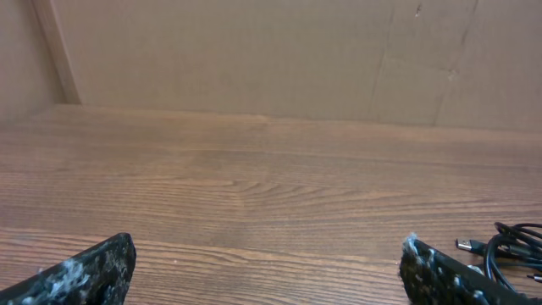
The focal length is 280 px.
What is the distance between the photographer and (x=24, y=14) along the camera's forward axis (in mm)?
546

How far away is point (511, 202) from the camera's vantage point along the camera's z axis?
0.382 meters

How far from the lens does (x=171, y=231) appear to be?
31.8 centimetres

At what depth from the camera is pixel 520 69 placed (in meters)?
0.541

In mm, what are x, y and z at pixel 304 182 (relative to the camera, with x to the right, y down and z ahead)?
(48, 44, 410)

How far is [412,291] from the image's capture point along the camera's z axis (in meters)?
0.088

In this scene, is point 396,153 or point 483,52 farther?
point 483,52

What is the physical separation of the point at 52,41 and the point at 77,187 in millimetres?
403

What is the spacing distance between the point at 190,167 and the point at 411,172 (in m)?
0.354

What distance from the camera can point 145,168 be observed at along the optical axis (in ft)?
1.406

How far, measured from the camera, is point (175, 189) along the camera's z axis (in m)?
0.387

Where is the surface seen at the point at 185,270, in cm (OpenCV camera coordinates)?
(-8.6, 11.8, 27.5)

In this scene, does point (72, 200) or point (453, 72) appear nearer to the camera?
point (72, 200)

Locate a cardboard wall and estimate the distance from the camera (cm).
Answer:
[253,51], 55.8 cm

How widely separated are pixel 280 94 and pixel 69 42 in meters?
0.465

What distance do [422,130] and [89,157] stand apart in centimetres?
63.3

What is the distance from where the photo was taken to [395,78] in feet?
1.853

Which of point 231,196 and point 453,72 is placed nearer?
point 231,196
